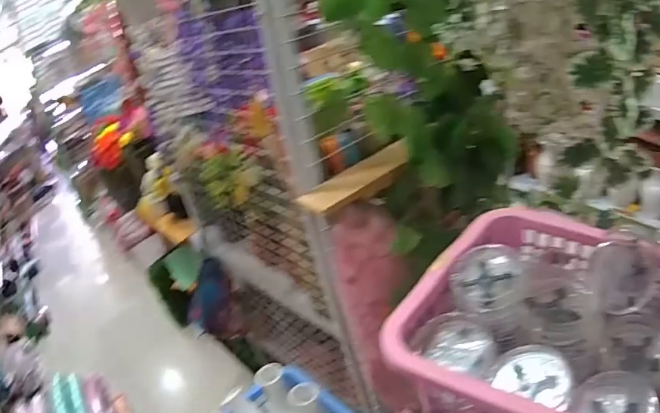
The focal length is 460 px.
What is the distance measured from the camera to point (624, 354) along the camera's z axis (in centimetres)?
42.0

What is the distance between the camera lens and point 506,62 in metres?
0.720

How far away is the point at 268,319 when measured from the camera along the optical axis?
1.674 metres

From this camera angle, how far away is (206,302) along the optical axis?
167.5cm

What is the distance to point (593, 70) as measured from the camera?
648mm

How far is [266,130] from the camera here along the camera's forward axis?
999 mm

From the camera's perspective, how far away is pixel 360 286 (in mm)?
1000

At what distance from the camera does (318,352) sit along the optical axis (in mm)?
1457

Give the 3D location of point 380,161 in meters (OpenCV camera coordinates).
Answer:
(0.099, -0.090, 0.920)

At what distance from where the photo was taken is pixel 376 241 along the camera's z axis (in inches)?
38.38
